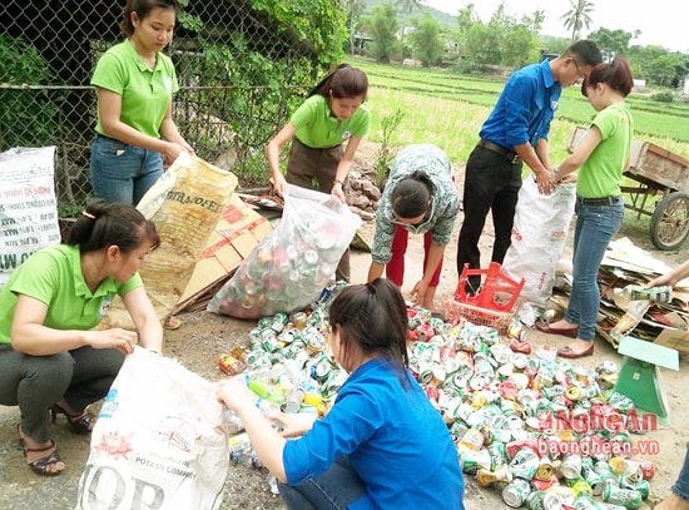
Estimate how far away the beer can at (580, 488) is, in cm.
235.7
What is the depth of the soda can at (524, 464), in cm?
241.0
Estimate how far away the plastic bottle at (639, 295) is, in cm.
295.3
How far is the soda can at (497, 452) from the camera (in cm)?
244.9
